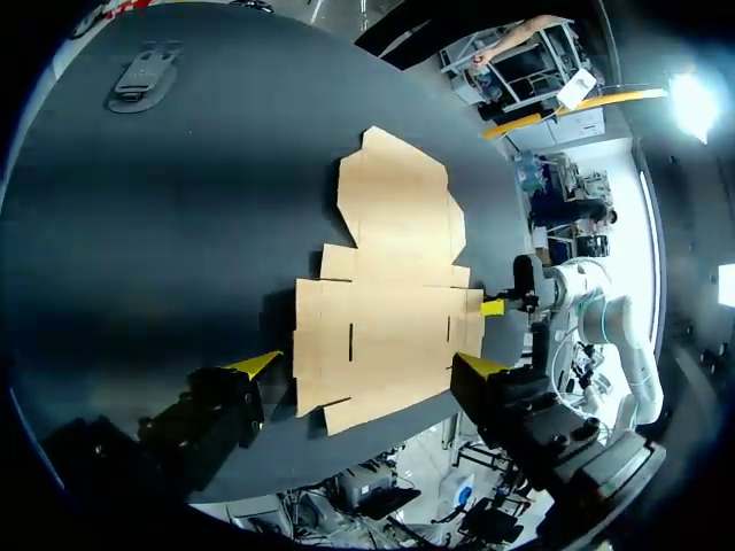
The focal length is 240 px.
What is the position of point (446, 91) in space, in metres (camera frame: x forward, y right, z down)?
(2.009, 0.830, -1.927)

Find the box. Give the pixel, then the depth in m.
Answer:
(391, 287), 0.305 m

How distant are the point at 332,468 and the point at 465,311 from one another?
13.31 inches

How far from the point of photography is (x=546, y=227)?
3334 mm

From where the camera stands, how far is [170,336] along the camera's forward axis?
0.15 m

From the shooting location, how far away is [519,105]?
7.620 ft

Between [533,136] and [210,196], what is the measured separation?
4.48 m

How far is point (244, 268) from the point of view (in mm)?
201

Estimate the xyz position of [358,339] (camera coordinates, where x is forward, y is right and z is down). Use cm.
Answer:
(27.0, -1.2, 8.0)

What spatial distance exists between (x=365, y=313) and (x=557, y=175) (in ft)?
15.53

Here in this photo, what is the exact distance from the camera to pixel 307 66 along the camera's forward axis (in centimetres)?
24.3

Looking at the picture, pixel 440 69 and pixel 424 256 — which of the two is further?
pixel 440 69

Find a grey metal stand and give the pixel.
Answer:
(144, 75)

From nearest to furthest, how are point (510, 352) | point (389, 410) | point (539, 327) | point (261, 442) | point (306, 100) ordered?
point (261, 442) < point (306, 100) < point (389, 410) < point (510, 352) < point (539, 327)

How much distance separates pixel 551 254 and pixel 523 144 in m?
1.99

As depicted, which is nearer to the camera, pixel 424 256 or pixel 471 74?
pixel 424 256

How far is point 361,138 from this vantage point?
29.3 cm

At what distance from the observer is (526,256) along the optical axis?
15.39 inches

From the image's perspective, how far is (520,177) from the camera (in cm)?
298.2
